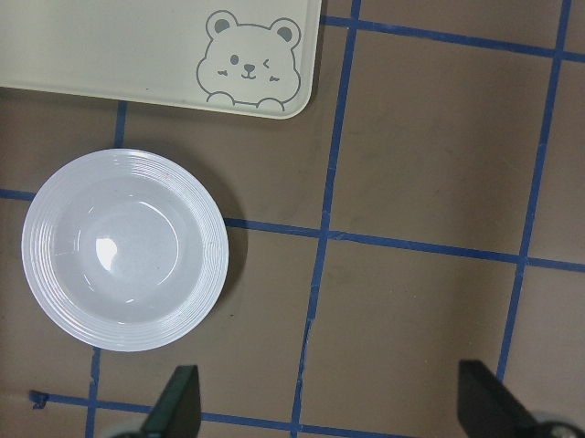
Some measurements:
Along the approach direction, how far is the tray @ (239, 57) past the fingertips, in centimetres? About 33.6 centimetres along the axis.
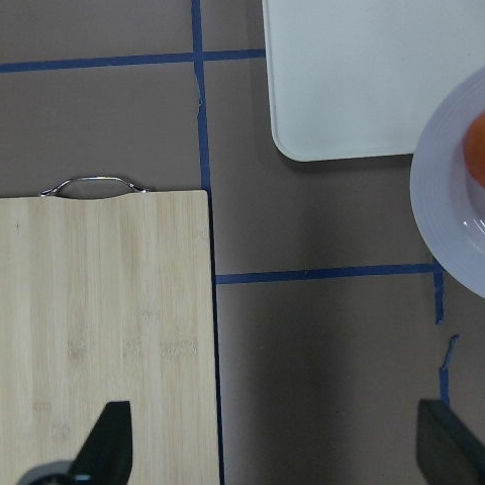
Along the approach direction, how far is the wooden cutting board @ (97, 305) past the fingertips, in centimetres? About 31.9 centimetres along the axis.
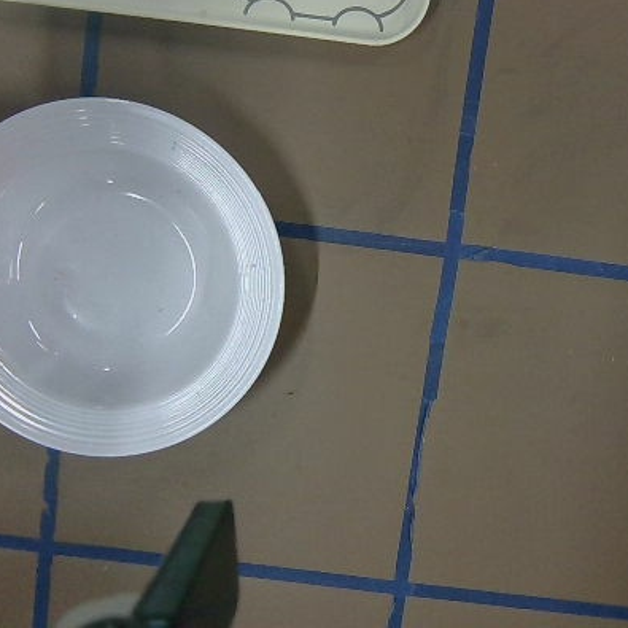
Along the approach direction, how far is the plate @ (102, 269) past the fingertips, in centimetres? About 31.9 centimetres along the axis.
